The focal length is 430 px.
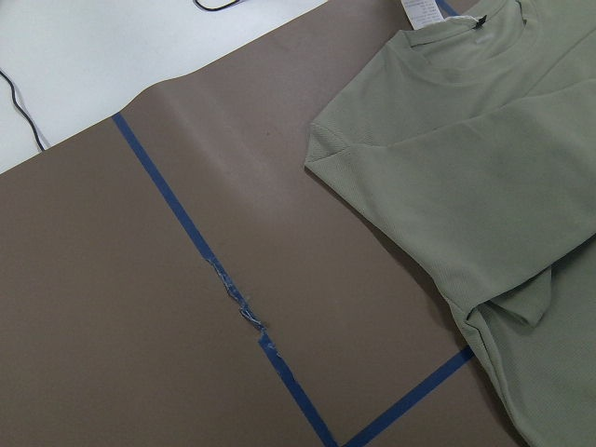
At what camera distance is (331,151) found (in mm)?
446

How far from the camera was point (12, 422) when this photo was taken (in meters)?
0.352

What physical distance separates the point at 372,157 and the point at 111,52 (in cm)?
43.7

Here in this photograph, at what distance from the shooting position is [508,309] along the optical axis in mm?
381

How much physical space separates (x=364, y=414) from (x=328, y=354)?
56 millimetres

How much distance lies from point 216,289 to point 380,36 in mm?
345

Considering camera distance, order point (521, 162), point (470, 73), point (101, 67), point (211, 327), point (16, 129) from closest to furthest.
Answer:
point (211, 327) < point (521, 162) < point (470, 73) < point (16, 129) < point (101, 67)

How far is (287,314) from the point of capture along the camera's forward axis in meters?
0.385

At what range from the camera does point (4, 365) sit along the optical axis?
36.9 centimetres

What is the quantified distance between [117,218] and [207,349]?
0.156 metres

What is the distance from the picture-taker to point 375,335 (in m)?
0.378

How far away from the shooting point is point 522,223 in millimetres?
413

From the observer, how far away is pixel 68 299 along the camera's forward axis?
39.0 cm

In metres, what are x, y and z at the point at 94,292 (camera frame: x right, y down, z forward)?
(-0.185, 0.061, 0.393)

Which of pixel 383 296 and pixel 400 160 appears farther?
pixel 400 160

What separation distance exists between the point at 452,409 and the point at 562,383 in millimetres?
97

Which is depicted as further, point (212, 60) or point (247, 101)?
point (212, 60)

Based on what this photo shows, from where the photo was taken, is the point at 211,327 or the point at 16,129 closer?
the point at 211,327

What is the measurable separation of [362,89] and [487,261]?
222 mm

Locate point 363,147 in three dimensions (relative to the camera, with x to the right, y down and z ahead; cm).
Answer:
(6.7, -8.1, 44.8)

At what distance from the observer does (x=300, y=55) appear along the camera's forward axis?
49.4 cm

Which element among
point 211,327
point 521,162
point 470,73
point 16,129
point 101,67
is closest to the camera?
point 211,327

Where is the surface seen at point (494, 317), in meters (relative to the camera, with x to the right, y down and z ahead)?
(0.173, 0.080, 0.382)
